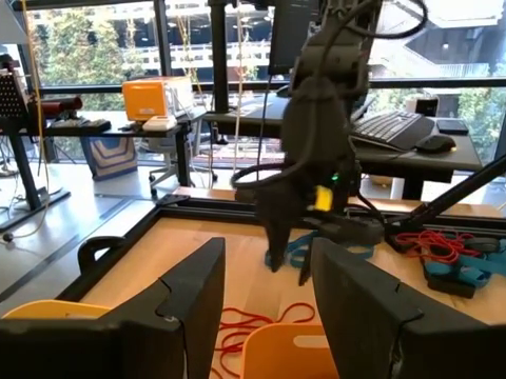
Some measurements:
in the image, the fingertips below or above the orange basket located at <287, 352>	above
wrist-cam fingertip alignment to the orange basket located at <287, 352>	right by 3.5 cm / down by 20.5 cm
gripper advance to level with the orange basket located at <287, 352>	16.4 cm
